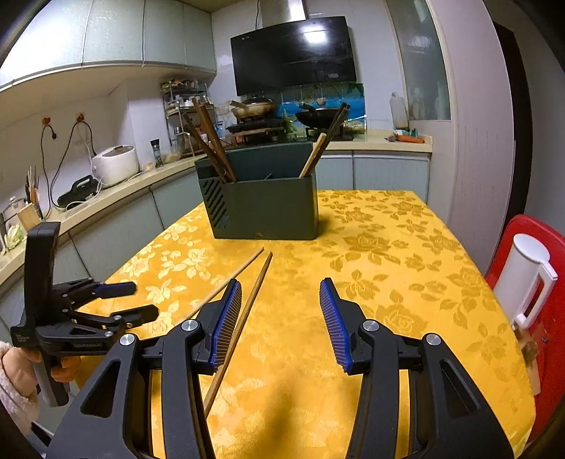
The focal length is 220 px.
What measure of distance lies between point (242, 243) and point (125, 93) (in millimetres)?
1328

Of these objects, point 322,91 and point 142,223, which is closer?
point 142,223

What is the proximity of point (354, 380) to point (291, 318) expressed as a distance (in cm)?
10.1

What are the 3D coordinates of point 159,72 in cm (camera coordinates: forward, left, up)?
(95.9, 78.8, 103.3)

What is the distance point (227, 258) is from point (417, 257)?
30.7 centimetres

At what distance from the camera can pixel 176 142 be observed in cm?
130.4

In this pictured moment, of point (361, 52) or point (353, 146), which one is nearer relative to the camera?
point (353, 146)

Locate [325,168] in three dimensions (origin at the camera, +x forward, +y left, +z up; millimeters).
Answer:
(987, -213, 302)

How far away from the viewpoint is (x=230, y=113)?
151.6 centimetres

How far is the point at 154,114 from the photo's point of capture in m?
1.115

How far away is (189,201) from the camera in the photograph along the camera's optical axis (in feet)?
3.491

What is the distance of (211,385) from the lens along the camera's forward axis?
0.157m

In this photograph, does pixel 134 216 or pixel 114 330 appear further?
pixel 134 216

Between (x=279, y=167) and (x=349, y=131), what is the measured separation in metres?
1.209

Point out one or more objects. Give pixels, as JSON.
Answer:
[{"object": "red stool", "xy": [552, 341]}]

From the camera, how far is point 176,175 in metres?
0.955

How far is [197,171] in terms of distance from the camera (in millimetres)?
371

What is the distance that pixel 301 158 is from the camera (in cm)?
35.3
